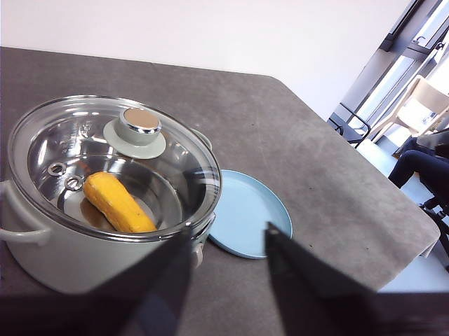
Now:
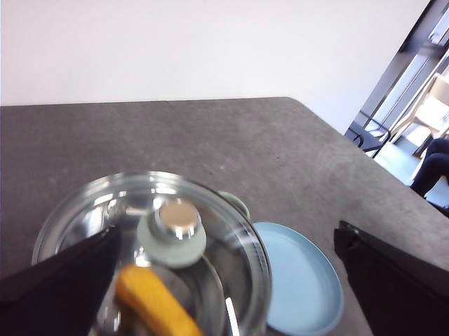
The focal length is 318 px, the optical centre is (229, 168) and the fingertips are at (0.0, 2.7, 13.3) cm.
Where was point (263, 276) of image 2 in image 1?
[215, 188]
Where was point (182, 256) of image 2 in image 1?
[141, 152]
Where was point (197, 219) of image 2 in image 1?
[157, 125]
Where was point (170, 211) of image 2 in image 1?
[134, 114]
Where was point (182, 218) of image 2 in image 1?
[144, 121]
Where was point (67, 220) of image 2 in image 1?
[43, 123]
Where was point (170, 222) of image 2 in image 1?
[134, 123]
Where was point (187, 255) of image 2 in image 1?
[147, 152]
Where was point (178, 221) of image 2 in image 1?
[140, 124]
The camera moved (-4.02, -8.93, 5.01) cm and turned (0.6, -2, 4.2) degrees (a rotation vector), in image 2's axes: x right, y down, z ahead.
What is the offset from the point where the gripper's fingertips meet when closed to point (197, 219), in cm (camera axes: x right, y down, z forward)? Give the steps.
Match in image 1: (157, 125)
Lens distortion: small
With the camera's turn undone = (157, 125) rotated by (-0.6, 2, -4.2) degrees = (166, 134)
Shift in y = 134 - 219 = -85 px
Pixels from centre = 134 - 168 = -34 px
Depth = (focal length × move down - pixels from centre × move ahead) / shift = (318 × (-8.93) - (-34) × 5.01) / (-85) = (-2839.74 - (-170.34)) / (-85) = -2669.4 / (-85) = 31.4 cm
Right of the camera = (x - centre x) × depth / focal length = (197 - 229) × 31.4 / 318 = -3.2 cm
Down from the camera = (y - centre y) × depth / focal length = (219 - 168) × 31.4 / 318 = 5.0 cm
From the fingertips = (right, down, depth) - fingertips = (-3.2, 5.0, 31.4) - (0.0, 2.7, 13.3) = (-3.2, 2.3, 18.1) cm
Would the fingertips close on that exact spot? no
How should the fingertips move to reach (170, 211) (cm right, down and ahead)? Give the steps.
Match in image 1: (134, 114)
Lens distortion: small
With the camera's turn undone = (134, 114) rotated by (-0.6, 2, -4.2) degrees = (143, 125)
Shift in y = 125 - 211 = -86 px
Pixels from centre = 125 - 168 = -43 px
Depth = (focal length × move down - pixels from centre × move ahead) / shift = (318 × (-8.93) - (-43) × 5.01) / (-86) = (-2839.74 - (-215.43)) / (-86) = -2624.31 / (-86) = 30.5 cm
Right of the camera = (x - centre x) × depth / focal length = (170 - 229) × 30.5 / 318 = -5.7 cm
Down from the camera = (y - centre y) × depth / focal length = (211 - 168) × 30.5 / 318 = 4.1 cm
From the fingertips = (right, down, depth) - fingertips = (-5.7, 4.1, 30.5) - (0.0, 2.7, 13.3) = (-5.7, 1.4, 17.2) cm
Would the fingertips close on that exact spot? no
